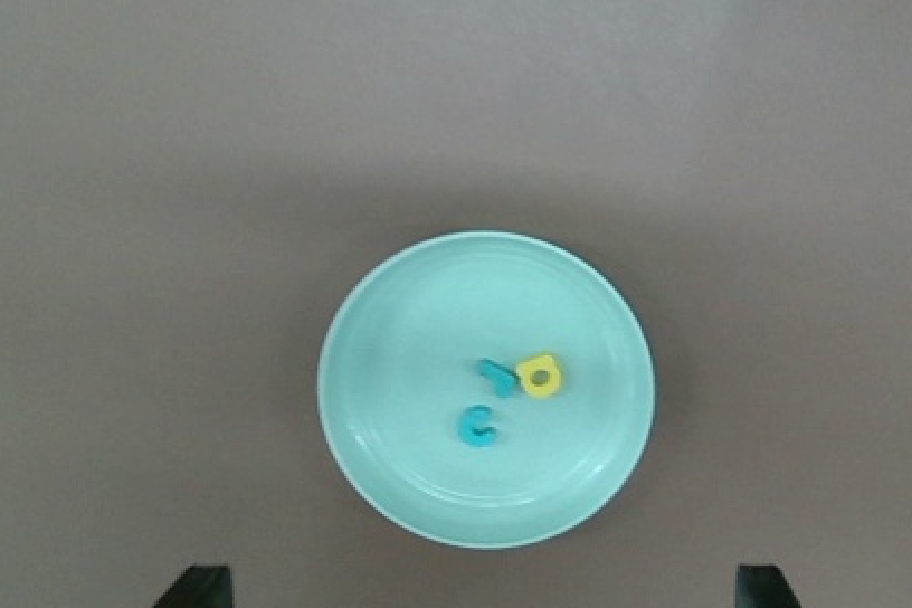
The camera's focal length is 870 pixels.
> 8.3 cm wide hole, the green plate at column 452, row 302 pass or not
No
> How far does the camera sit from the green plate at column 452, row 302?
0.519 m
